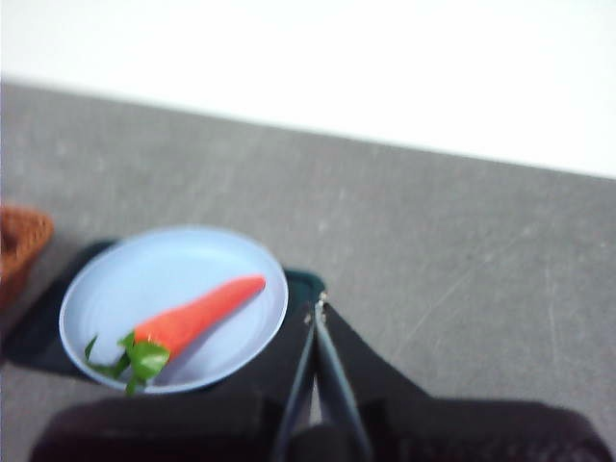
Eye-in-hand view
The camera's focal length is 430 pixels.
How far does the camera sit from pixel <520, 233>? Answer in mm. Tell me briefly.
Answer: 588 mm or so.
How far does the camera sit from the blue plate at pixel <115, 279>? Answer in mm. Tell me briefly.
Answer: 423 mm or so.
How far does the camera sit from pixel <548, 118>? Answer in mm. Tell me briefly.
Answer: 706 mm or so.
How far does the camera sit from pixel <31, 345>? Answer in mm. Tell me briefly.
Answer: 369 mm or so.
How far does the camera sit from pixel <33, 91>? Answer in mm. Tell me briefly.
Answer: 779 mm or so.
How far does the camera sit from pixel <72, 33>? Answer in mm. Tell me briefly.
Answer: 746 mm or so.
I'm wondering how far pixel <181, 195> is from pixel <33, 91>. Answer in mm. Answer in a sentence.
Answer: That's roughly 432 mm.
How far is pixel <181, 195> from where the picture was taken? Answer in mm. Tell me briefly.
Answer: 580 mm.
